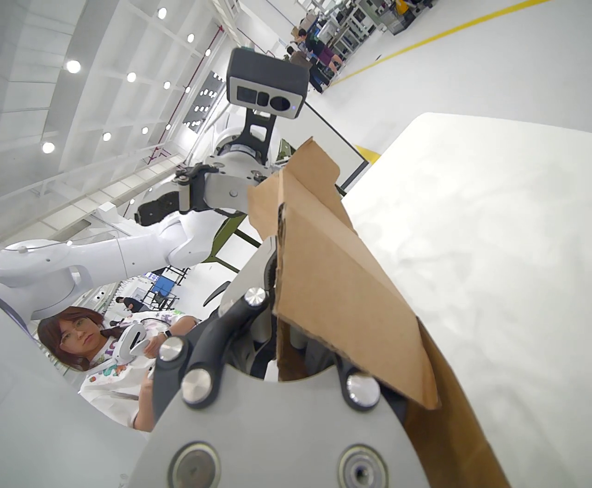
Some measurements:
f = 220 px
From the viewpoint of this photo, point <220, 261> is 106.9 centimetres away.
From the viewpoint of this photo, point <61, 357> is 71.0 centimetres away.
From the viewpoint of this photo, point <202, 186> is 20.6 centimetres away.
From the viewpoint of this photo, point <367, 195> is 51.2 centimetres away.
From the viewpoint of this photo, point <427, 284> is 29.2 centimetres away.
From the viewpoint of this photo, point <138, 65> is 448.2 centimetres away.
